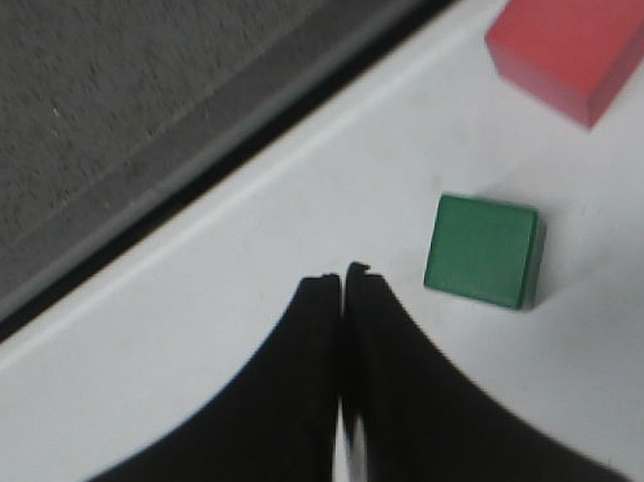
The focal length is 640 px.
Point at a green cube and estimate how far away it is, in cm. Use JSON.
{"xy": [485, 251], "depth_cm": 31.0}
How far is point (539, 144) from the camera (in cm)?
35.6
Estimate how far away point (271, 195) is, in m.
0.422
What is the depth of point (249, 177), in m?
0.432
